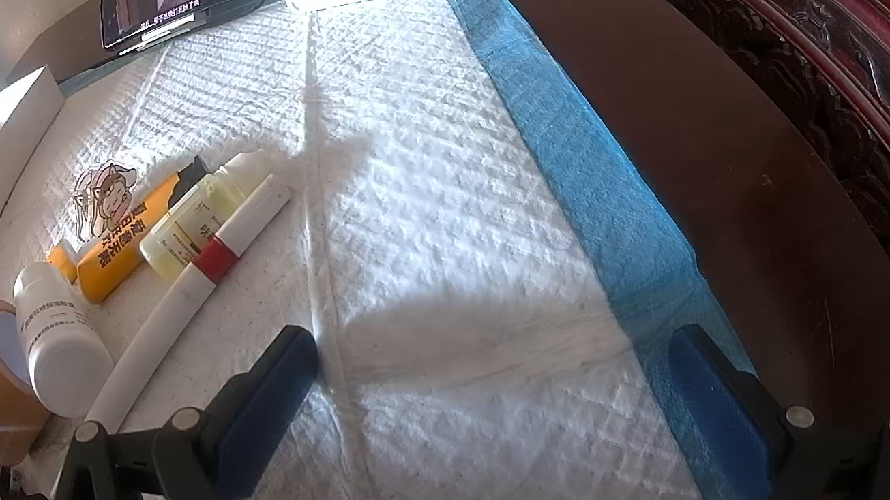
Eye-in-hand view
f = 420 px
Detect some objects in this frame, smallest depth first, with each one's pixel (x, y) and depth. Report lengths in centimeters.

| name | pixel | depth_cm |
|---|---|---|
| white marker pen | [161, 329] | 10.2 |
| clear bottle | [179, 238] | 11.4 |

